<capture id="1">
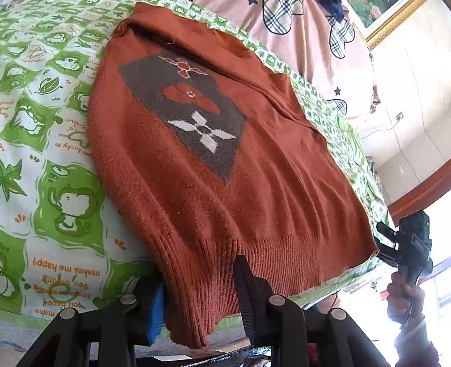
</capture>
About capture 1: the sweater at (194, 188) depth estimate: 12.7cm.
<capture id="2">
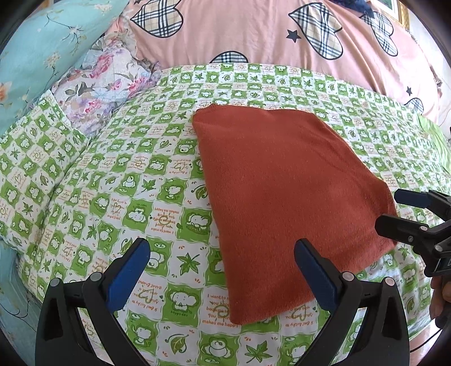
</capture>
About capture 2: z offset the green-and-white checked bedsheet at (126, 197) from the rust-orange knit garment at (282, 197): 5.7cm.
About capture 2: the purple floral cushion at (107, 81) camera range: 35.7cm.
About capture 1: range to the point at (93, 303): 7.4cm.
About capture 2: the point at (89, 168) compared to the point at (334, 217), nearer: The point at (334, 217).
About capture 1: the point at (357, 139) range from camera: 96.6cm.
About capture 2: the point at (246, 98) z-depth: 37.6cm.
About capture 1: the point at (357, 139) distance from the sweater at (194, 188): 114.6cm.
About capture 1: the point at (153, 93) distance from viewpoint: 16.9cm.
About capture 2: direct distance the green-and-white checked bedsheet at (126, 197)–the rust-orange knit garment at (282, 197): 21.3cm.
